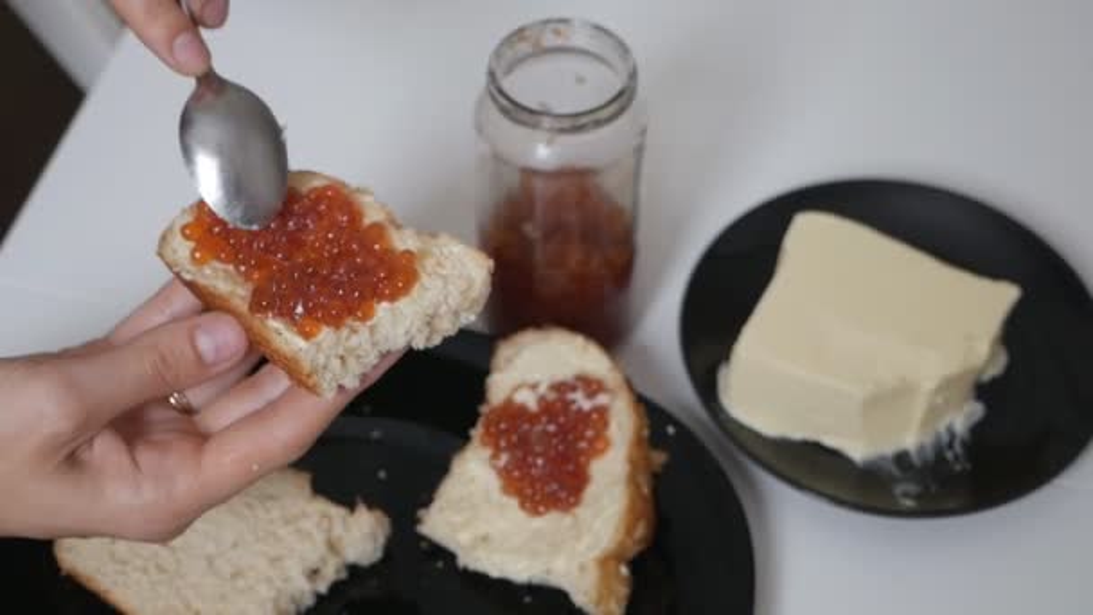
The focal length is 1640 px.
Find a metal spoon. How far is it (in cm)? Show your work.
Position in the image: (234, 151)
Endpoints: (184, 2), (261, 225)
Apparent size = √((261 − 184)² + (225 − 2)²) = 236 px
Actual size ≈ 7.2 cm
Depth = focal length × actual size / apparent size = 1640 × 7.2 / 236 = 50.0 cm
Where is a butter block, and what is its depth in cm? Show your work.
Position in the image: (861, 342)
Endpoints: (718, 374), (1020, 295)
Apparent size = √((1020 − 718)² + (374 − 295)²) = 312 px
Actual size ≈ 10.5 cm
Depth = focal length × actual size / apparent size = 1640 × 10.5 / 312 = 55.2 cm
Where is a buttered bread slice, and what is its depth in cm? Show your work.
Position in the image: (328, 279)
Endpoints: (159, 254), (482, 301)
Apparent size = √((482 − 159)² + (301 − 254)²) = 326 px
Actual size ≈ 10.0 cm
Depth = focal length × actual size / apparent size = 1640 × 10.0 / 326 = 50.3 cm
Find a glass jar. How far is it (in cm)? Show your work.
Position in the image: (561, 178)
Endpoints: (561, 20), (565, 326)
Apparent size = √((565 − 561)² + (326 − 20)²) = 306 px
Actual size ≈ 10.5 cm
Depth = focal length × actual size / apparent size = 1640 × 10.5 / 306 = 56.3 cm
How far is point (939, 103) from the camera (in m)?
0.664
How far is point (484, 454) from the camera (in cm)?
55.3
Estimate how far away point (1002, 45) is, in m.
0.680
